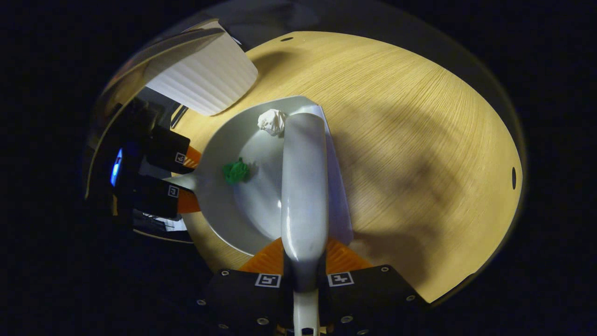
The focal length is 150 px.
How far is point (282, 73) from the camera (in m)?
0.235
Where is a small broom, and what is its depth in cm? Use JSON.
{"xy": [303, 186], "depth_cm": 10.2}
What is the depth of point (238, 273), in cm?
6.5
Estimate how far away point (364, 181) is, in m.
0.158
